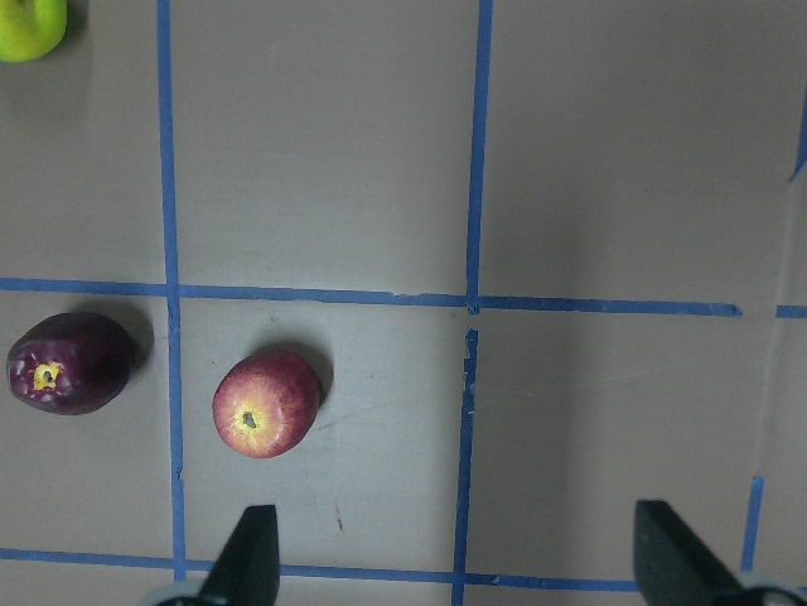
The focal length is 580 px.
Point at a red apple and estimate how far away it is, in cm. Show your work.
Pixel: (265, 404)
Edges: (226, 444), (308, 363)
Apparent size = √((308 - 226)² + (444 - 363)²) = 115 px
Physical size ≈ 8.3 cm
Distance = focal length × physical size / apparent size = 580 × 8.3 / 115 = 41.9 cm
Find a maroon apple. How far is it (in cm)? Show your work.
Pixel: (64, 362)
Edges: (73, 313), (73, 414)
Apparent size = 414 - 313 = 101 px
Physical size ≈ 7.4 cm
Distance = focal length × physical size / apparent size = 580 × 7.4 / 101 = 42.5 cm
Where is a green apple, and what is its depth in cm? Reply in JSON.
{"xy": [29, 24], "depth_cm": 39.8}
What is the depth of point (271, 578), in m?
0.140
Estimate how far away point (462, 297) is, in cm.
46.3
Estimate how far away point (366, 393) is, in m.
0.478
